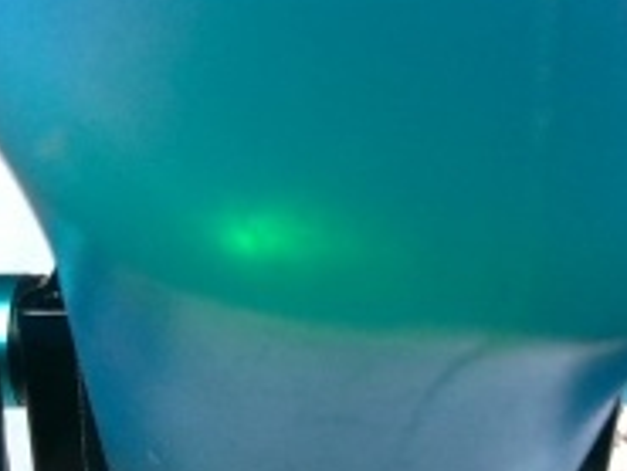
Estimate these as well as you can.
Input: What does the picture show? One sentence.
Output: A blurry close-up of a smooth blue-teal surface with a glowing green spot, a paler greyish-blue area below it, and dark parts at the lower edges.
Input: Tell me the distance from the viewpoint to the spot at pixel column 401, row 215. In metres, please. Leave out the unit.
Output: 0.044
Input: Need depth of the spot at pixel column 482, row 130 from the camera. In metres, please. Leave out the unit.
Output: 0.042
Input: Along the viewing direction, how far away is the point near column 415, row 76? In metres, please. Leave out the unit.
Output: 0.041
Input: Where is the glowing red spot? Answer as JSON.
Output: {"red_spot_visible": false, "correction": "The glowing spot is green, on the blue-teal surface left of centre."}
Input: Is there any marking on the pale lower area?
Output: Yes, a faint, dark curved line runs across its right part.
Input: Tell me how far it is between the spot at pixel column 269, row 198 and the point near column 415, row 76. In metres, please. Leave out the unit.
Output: 0.011
